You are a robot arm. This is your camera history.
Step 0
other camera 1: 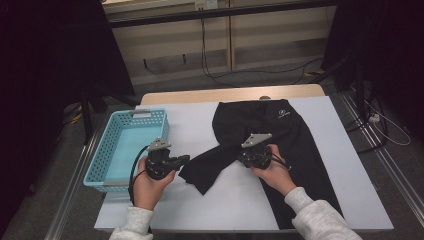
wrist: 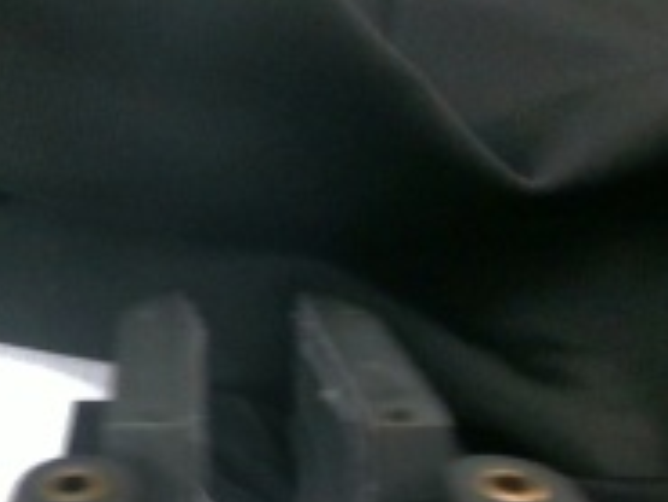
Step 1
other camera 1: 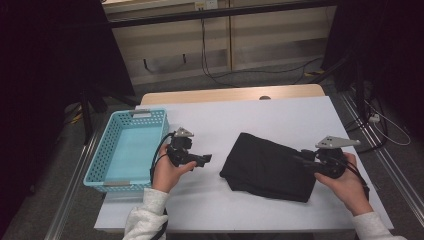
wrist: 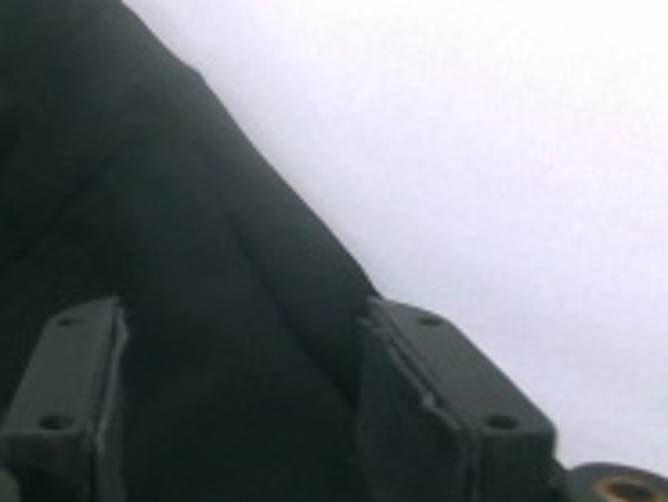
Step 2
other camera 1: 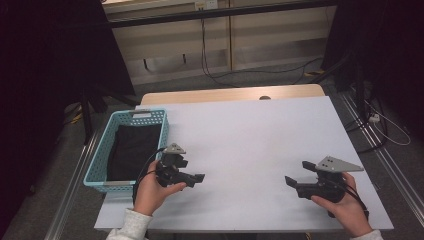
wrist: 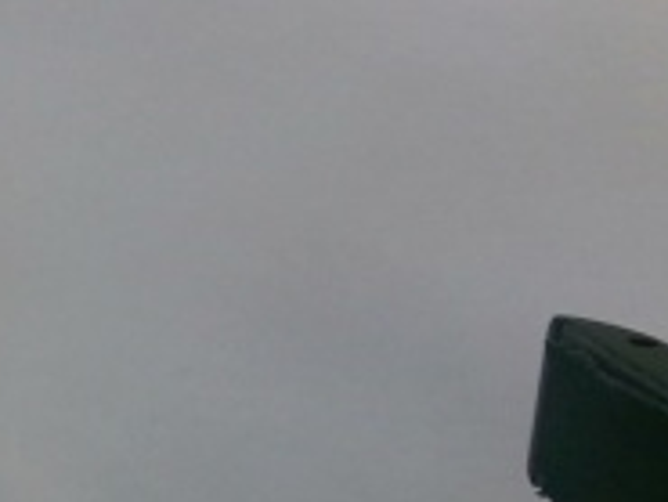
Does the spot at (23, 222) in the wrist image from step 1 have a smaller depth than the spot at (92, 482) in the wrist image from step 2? Nope.
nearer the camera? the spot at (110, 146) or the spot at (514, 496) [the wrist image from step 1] The spot at (514, 496).
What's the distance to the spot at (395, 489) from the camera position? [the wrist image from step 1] About 8.6 centimetres.
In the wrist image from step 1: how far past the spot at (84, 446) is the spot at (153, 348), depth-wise About 10.1 centimetres.
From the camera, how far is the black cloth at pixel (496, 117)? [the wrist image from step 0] About 14.7 centimetres.
